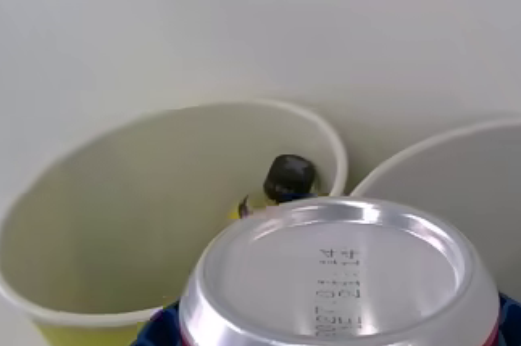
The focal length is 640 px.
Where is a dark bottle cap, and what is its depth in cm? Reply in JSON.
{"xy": [289, 177], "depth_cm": 39.8}
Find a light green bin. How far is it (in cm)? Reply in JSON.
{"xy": [84, 251], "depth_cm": 40.9}
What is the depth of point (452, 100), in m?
0.39
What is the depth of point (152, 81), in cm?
48.6
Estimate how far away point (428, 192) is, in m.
0.36
